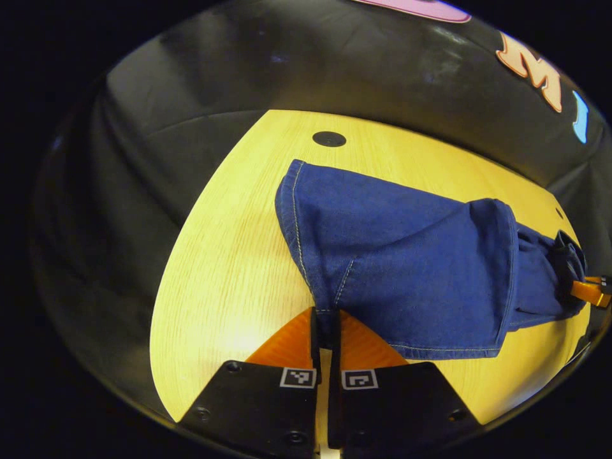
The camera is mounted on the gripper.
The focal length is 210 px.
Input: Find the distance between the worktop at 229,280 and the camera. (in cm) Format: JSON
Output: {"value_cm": 16.6}
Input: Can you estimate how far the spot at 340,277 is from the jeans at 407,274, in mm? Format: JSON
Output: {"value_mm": 63}
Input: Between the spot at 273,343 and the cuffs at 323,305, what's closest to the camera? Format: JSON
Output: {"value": "spot at 273,343"}
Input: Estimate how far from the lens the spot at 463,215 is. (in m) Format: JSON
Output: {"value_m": 0.200}
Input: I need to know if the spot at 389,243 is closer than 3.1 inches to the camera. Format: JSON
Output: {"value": false}
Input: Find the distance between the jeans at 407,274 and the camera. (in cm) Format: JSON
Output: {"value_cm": 16.2}
